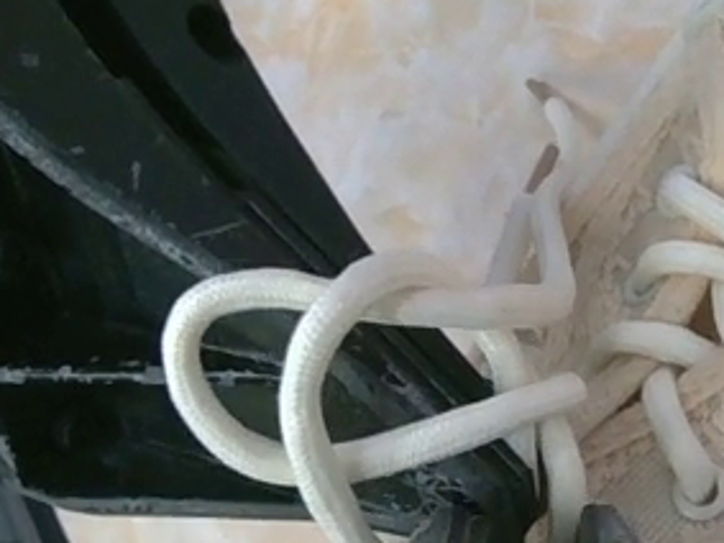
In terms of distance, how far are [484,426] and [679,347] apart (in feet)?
0.120

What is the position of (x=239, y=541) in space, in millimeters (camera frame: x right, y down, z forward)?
(-36, 81, 337)

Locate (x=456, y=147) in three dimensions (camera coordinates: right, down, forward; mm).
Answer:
(26, -32, 295)

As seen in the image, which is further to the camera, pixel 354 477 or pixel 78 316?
pixel 78 316

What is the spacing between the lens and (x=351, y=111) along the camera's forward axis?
336 millimetres

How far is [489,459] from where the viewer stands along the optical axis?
0.475 feet

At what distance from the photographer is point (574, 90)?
26.5 cm

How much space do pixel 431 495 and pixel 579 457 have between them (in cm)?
2.1

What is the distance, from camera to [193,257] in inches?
5.69

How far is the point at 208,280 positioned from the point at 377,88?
0.194 meters

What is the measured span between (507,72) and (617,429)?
0.474 ft

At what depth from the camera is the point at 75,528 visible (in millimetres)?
421

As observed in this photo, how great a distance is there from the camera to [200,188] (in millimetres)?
149

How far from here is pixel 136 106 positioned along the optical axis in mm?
151

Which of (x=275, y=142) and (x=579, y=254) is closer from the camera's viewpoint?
(x=275, y=142)

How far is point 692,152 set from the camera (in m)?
0.172

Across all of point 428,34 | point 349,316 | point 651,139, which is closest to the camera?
point 349,316
